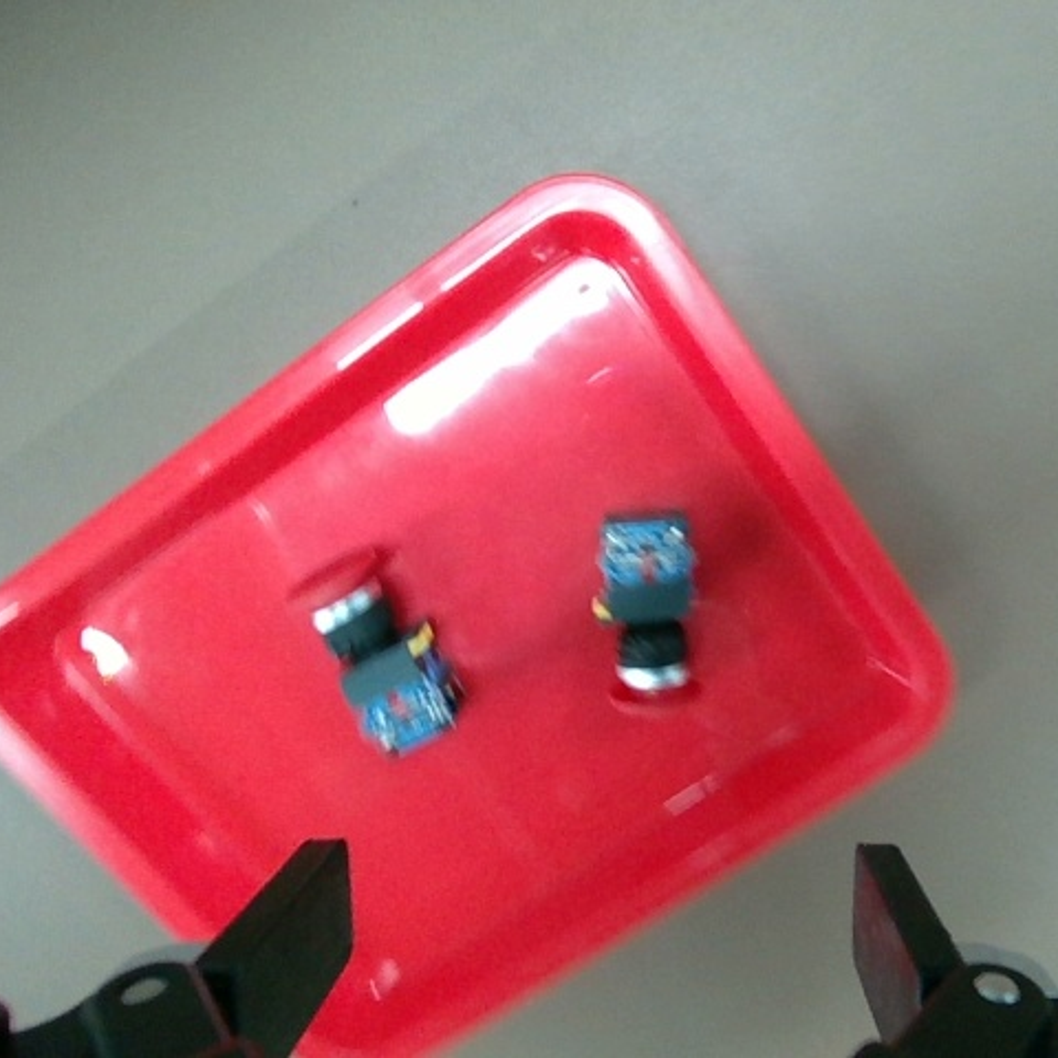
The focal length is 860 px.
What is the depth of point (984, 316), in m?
0.337
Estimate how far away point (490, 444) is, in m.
0.345
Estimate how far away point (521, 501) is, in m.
0.351
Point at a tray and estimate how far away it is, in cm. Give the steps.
Position in the image: (829, 530)
Endpoints: (144, 902), (795, 414)
Apparent size = √((795 − 144)² + (902 − 414)²) = 814 px
Physical size ≈ 33.2 cm
Depth = focal length × physical size / apparent size = 860 × 33.2 / 814 = 35.1 cm
